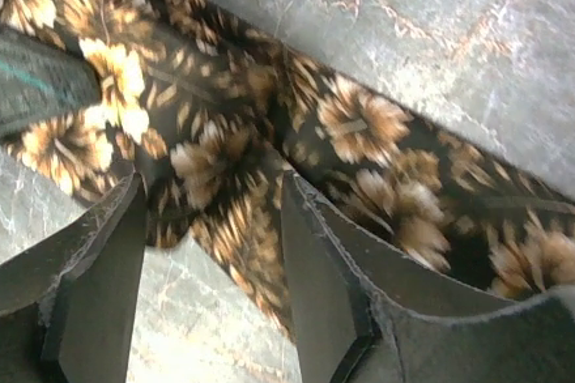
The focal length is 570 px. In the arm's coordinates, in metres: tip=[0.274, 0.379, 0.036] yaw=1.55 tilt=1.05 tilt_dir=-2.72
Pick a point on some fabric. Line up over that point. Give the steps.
Fabric: at (226, 110)
Going straight down, the gripper lands at: (245, 183)
Offset right in the picture ≈ 0.003 m
Offset up in the picture ≈ 0.020 m
Picture right, in the arm's axes = (cos(yaw), sin(yaw)) = (cos(1.55), sin(1.55)) = (0.021, 1.000)
Picture up, in the arm's axes = (-sin(yaw), cos(yaw)) = (-1.000, 0.021)
Move = offset right * picture right + offset up * picture up = 0.003 * (0.021, 1.000) + 0.020 * (-1.000, 0.021) = (-0.020, 0.003) m
New position = tip + move = (0.274, 0.379) + (-0.020, 0.003) = (0.254, 0.382) m
Length of the move = sqrt((-0.020)^2 + 0.003^2) = 0.02022 m
Already lined up (within 0.02 m)? 0.02022 >= 0.02, so no
